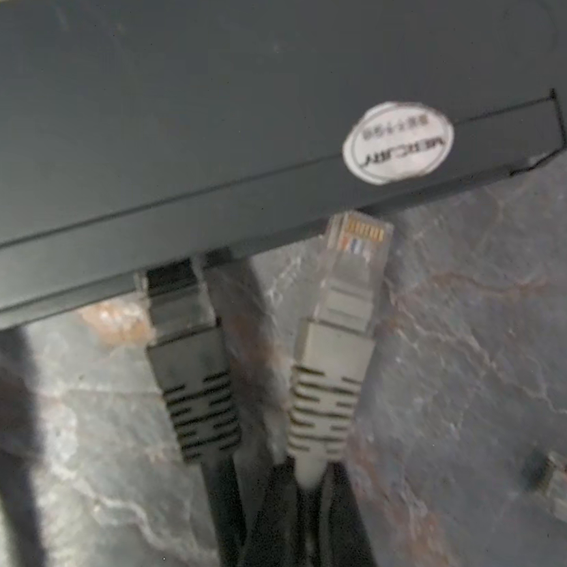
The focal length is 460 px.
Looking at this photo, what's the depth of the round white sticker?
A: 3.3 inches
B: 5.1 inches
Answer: A
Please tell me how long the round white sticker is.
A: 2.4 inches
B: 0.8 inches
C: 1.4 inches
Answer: B
